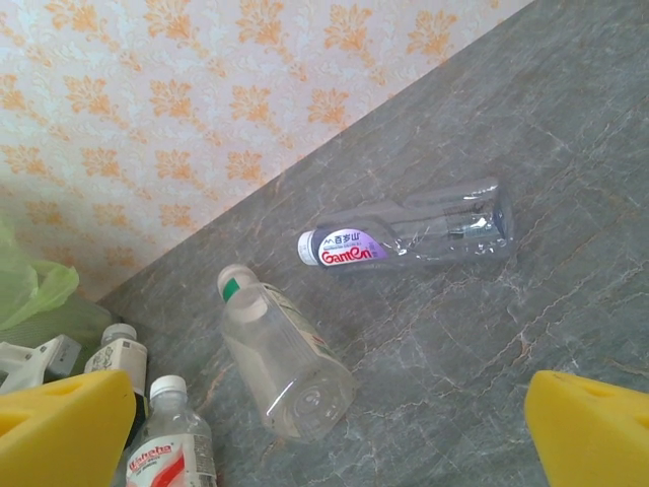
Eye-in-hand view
Which word, left or right, makes 'the purple-labelled bottle at (406, 238) is not to the ___ of the gripper' false from the camera's view?
Answer:
Right.
A tool is carried from the green-capped bottle at (279, 361) straight over to the purple-labelled bottle at (406, 238). Does it head right or left in the picture?
Answer:
Right.
